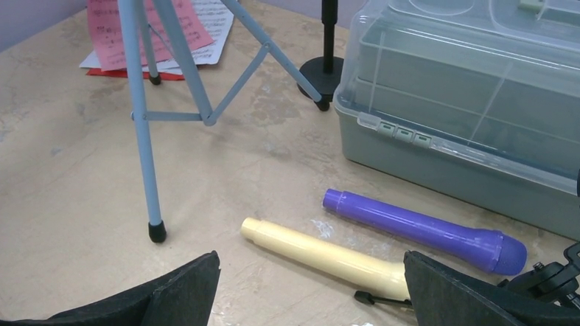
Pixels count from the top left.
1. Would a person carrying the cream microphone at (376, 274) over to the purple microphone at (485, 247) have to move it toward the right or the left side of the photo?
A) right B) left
A
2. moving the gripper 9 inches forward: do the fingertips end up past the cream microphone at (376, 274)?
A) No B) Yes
B
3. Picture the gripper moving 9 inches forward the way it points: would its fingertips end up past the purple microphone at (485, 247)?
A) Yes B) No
A
